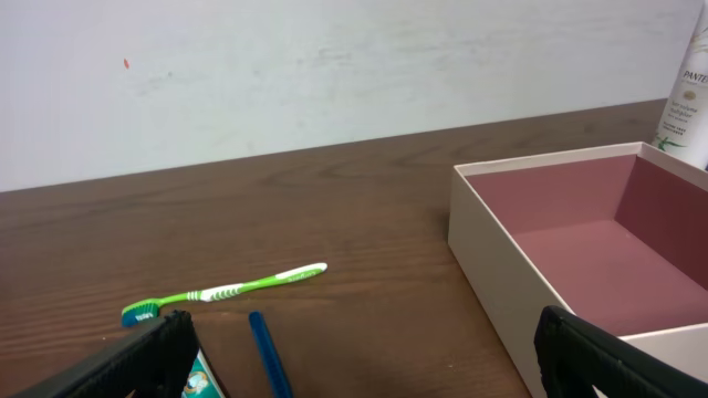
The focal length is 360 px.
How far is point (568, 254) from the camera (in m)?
0.347
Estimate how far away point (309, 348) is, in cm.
28.2
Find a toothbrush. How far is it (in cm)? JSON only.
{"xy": [144, 310], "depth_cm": 31.5}
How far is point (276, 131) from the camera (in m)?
0.590
